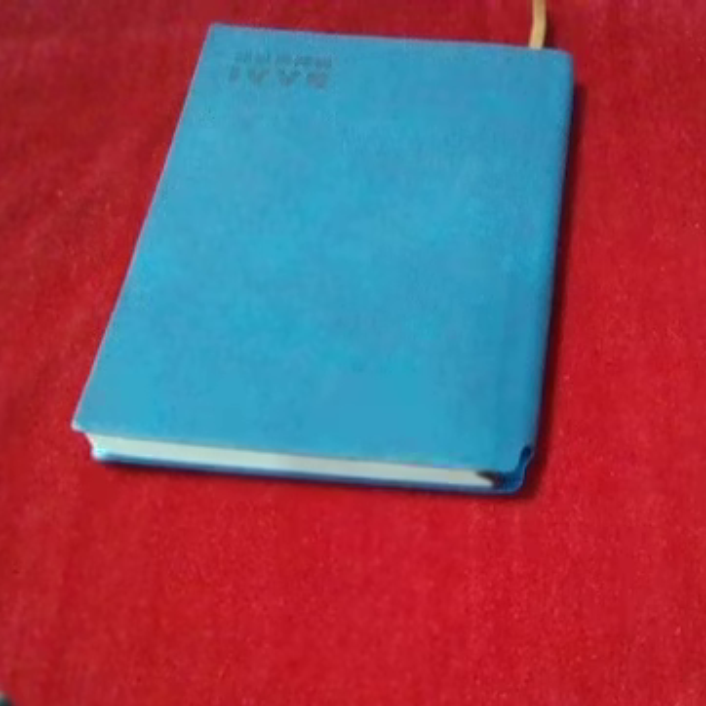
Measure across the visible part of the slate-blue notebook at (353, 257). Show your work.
Physical span ~ 15.1 cm
Edges: (139, 236), (553, 277)
Span in the image = sqrt((553 - 139)**2 + (277 - 236)**2) = 416 px
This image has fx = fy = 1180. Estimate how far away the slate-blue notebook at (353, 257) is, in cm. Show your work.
Distance = focal length * physical span / span in the image = 1180 * 15.1 / 416 = 42.8 cm
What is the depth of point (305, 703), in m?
0.356
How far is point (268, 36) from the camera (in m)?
0.490
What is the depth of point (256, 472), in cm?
39.3
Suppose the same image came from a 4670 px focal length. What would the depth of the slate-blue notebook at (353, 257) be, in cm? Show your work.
Distance = focal length * physical span / span in the image = 4670 * 15.1 / 416 = 169.5 cm
